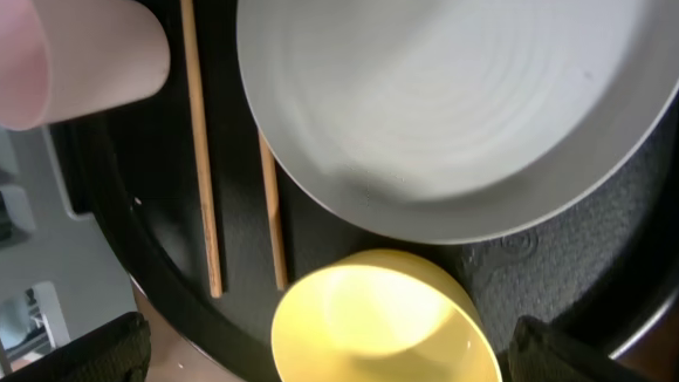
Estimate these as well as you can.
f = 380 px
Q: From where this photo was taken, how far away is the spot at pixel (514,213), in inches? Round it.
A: 7 inches
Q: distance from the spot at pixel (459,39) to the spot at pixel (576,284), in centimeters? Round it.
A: 13 centimeters
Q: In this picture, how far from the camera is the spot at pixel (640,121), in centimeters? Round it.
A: 15 centimeters
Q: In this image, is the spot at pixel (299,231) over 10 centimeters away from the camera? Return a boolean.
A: true
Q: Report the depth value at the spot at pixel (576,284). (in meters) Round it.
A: 0.19 meters
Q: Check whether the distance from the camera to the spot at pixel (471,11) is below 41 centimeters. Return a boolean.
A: true
